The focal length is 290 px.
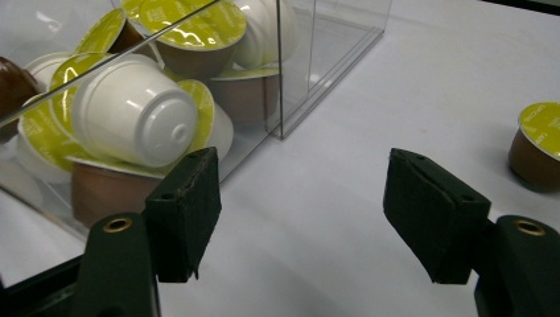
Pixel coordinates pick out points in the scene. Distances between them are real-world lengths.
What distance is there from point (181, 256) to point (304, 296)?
0.09m

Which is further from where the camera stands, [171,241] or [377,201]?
[377,201]

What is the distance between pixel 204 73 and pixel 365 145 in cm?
11.6

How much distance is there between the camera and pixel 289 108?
7.82 inches

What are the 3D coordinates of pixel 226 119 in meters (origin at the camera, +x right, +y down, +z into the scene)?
(-0.030, -0.022, 0.163)

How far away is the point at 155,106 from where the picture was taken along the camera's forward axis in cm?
11.7

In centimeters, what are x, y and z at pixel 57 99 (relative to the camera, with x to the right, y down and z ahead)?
(-10.0, -2.6, 12.9)

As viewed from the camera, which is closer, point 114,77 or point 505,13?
point 114,77

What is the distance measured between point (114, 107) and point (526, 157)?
0.21 m

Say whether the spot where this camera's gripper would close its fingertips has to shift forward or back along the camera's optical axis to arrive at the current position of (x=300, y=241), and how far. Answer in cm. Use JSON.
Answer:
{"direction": "forward", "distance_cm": 4.3}

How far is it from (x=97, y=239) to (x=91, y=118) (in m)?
0.07

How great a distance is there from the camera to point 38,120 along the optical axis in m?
0.14

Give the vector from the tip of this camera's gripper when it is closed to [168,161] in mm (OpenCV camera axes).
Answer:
(-59, -5, 17)

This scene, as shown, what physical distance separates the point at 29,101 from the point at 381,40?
0.29 metres

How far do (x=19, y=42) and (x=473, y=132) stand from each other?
0.45 m

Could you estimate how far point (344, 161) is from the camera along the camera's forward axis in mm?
190

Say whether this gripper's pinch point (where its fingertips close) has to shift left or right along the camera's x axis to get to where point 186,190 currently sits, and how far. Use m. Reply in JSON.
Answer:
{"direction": "left", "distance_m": 0.032}

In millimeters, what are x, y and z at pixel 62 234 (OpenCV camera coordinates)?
(-122, 43, 160)

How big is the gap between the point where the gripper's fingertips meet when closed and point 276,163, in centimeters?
7.9

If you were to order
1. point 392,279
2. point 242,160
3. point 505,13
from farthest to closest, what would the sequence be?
point 505,13 > point 242,160 > point 392,279

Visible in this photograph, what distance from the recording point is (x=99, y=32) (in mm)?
167

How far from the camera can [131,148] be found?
11.6cm

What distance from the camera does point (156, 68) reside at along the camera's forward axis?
0.448ft

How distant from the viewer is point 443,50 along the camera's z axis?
0.28 metres

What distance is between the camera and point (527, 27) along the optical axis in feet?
1.00

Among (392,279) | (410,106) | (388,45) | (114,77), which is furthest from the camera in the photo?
(388,45)

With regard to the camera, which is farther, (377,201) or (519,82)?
(519,82)
